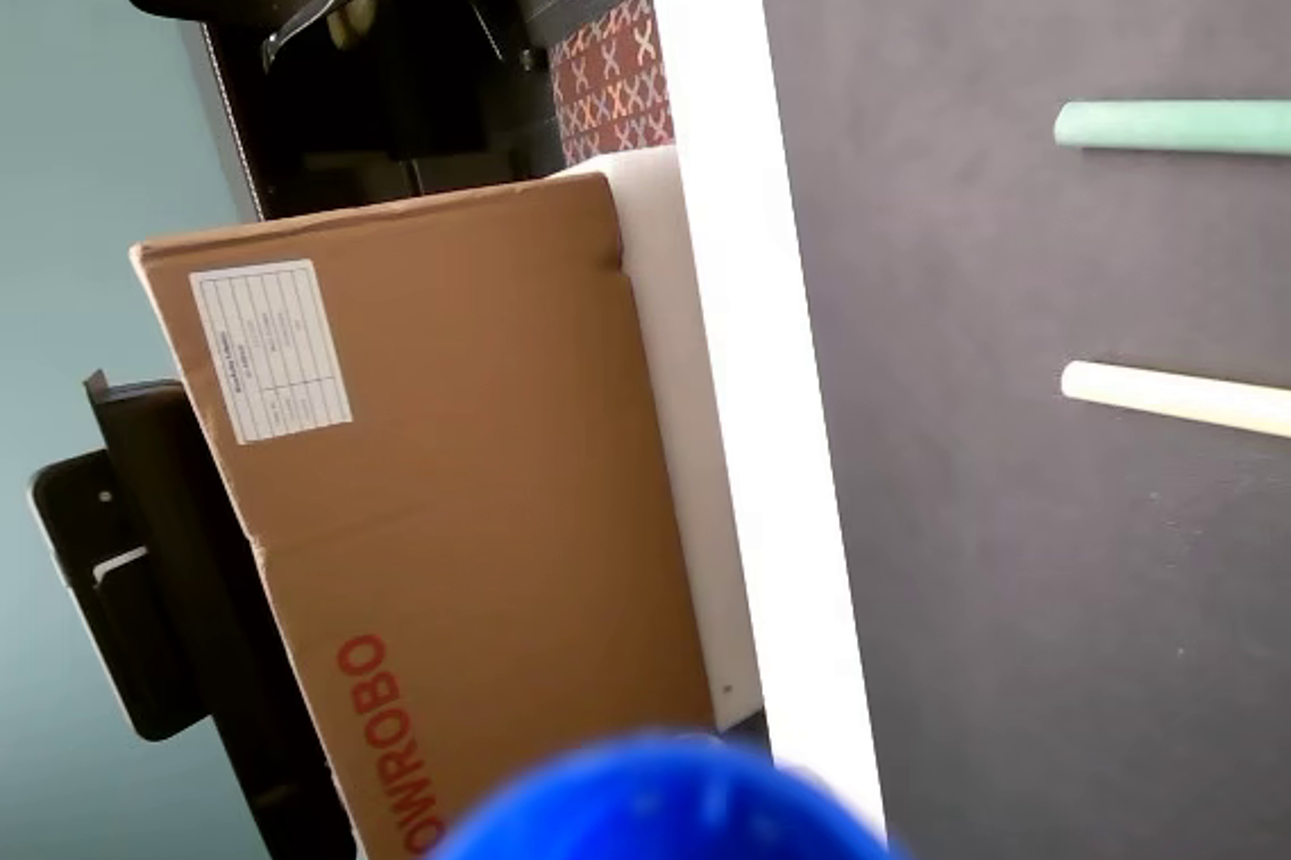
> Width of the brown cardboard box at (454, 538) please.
21.7 cm.
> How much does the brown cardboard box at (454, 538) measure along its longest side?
33.0 cm.
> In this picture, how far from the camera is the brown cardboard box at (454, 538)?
42.3 cm.
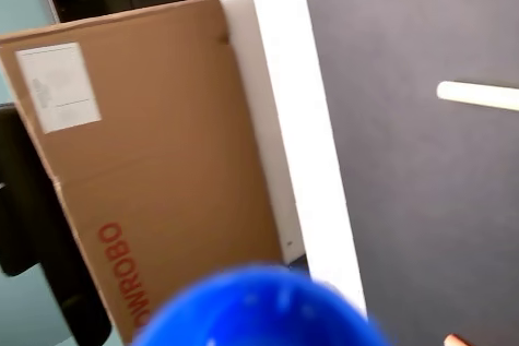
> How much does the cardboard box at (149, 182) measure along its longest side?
32.6 cm.
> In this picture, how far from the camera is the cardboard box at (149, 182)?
41.9 cm.
